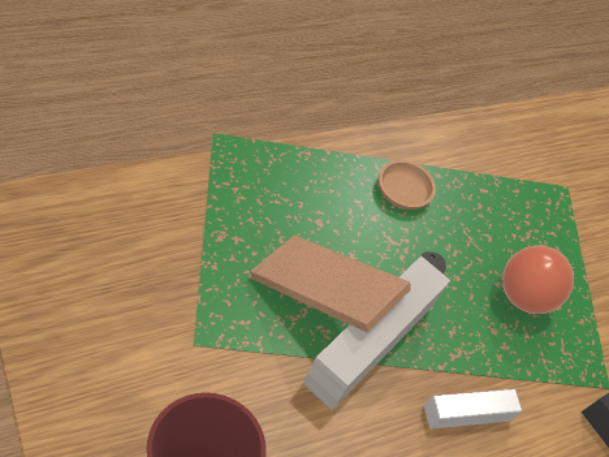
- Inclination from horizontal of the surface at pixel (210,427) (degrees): 84
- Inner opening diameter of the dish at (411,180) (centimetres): 4.7
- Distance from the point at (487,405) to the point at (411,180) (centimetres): 22.8
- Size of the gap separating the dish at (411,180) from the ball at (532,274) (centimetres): 8.8
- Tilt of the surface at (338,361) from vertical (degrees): 90
